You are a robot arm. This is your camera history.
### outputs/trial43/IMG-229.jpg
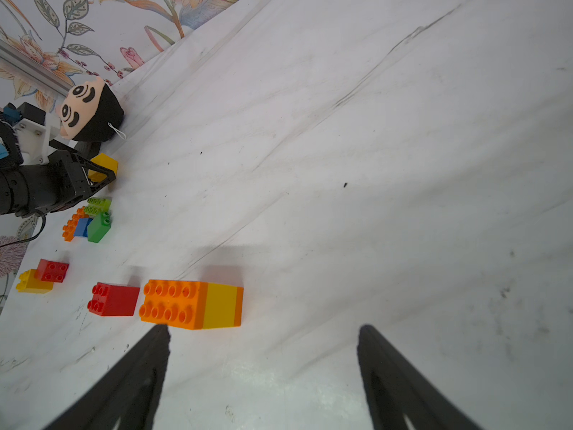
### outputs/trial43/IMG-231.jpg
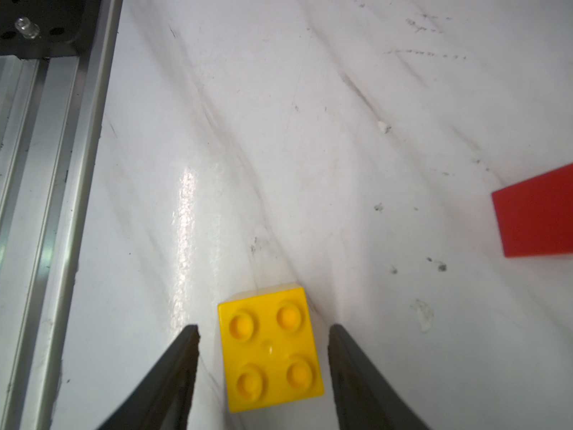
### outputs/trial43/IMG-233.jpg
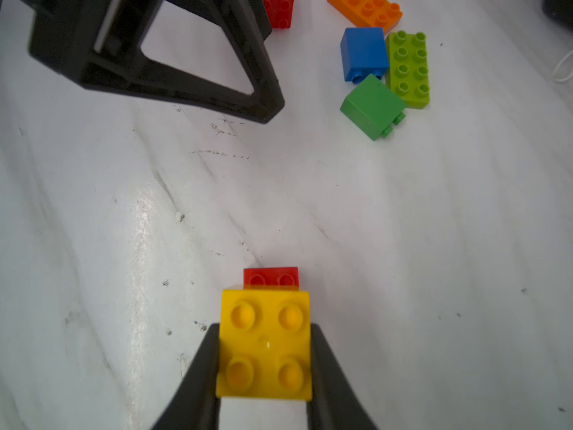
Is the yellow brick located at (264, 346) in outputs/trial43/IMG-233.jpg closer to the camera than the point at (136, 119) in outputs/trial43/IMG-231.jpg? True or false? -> true
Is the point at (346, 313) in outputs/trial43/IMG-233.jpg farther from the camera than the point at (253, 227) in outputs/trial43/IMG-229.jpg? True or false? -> false
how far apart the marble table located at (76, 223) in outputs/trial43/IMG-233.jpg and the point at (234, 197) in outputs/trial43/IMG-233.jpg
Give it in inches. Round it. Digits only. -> 5
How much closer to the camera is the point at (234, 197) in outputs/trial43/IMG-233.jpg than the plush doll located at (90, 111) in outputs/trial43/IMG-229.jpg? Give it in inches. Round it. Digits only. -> 9
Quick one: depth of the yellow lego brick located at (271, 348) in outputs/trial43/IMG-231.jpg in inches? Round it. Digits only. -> 3
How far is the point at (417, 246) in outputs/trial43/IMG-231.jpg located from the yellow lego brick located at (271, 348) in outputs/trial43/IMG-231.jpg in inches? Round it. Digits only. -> 3
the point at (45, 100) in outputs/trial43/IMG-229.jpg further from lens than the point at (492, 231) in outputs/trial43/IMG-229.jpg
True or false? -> true
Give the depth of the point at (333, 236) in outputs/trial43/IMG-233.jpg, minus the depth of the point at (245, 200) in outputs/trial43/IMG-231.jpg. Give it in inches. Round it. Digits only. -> 2
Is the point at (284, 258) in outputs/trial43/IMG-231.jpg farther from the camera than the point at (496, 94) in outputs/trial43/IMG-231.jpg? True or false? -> false
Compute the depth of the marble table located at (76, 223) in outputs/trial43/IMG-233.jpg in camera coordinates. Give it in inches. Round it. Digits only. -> 7
